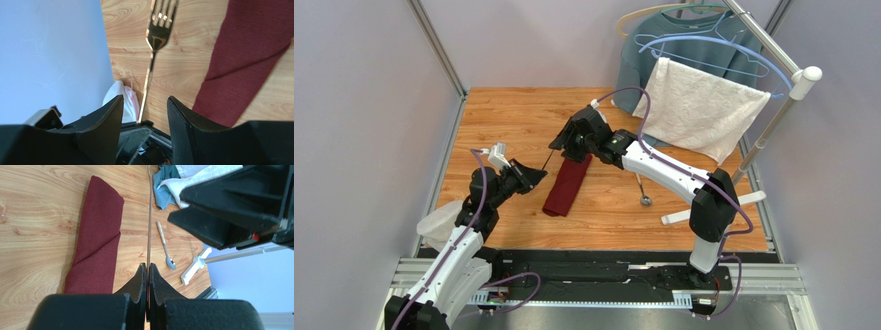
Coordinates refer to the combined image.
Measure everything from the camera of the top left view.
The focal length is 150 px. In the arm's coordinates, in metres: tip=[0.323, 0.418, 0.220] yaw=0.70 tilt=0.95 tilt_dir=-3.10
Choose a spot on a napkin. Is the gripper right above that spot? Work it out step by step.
Napkin: pixel (248, 58)
Spot straight below the gripper: (220, 68)
Error right in the image ≈ 0.039 m
Error up in the image ≈ 0.021 m
Image right, in the arm's axes = (cos(yaw), sin(yaw)) = (cos(0.70), sin(0.70)) = (0.765, 0.644)
Image up, in the arm's axes = (-sin(yaw), cos(yaw)) = (-0.644, 0.765)
Move = error right · image right + error up · image up = 0.039 · (0.765, 0.644) + 0.021 · (-0.644, 0.765) = (0.016, 0.041) m
New position = tip + move = (0.323, 0.418) + (0.016, 0.041) = (0.339, 0.459) m
Distance to move = √(0.016² + 0.041²) = 0.044 m
Lined up (within 0.02 m)? 0.044 ≥ 0.02, so no
